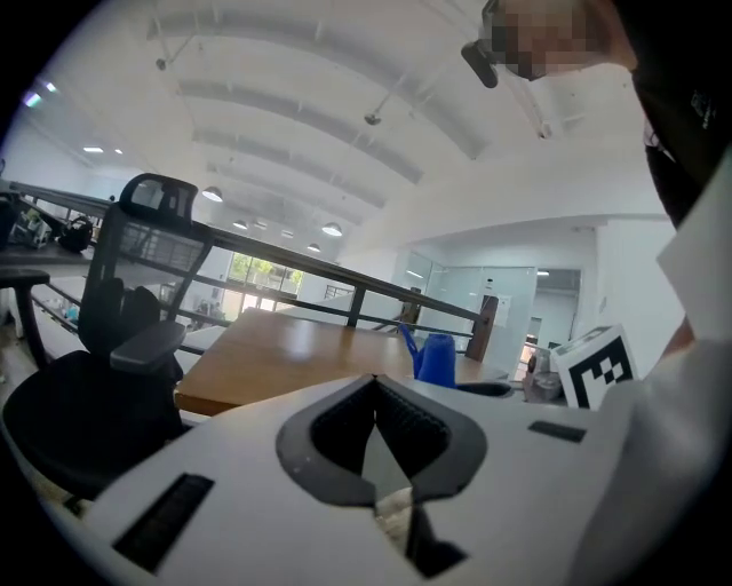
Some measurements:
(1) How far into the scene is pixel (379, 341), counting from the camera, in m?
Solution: 0.720
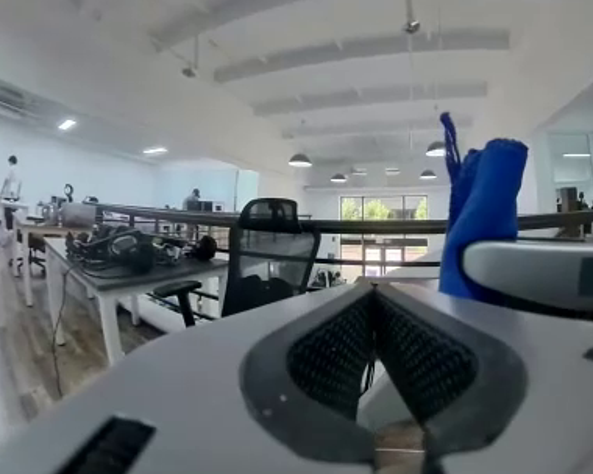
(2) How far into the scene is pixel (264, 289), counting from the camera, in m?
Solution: 1.249
